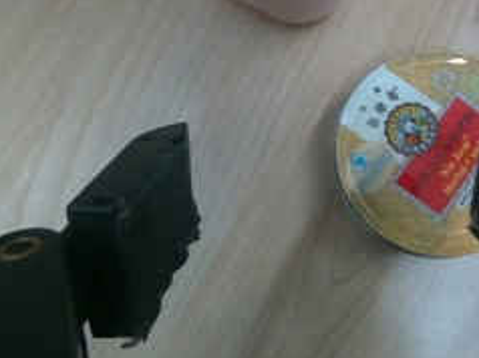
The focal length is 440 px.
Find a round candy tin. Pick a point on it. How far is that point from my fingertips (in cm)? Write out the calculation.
Where the fingertips would meet: at (331, 170), depth ~ 11.4 cm
Round candy tin: at (423, 107), depth ~ 14.8 cm
Forward = object depth - fingertip depth = 14.8 - 11.4 = 3.4 cm
Right of the fingertips ~ 3.4 cm
Down from the fingertips ~ -1.9 cm
Straight-line distance = sqrt(forward**2 + right**2 + down**2) = sqrt(3.4**2 + 3.4**2 + (-1.9)**2) = 5.2 cm
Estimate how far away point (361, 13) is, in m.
0.178
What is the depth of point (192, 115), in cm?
17.6
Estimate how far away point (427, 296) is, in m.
0.159
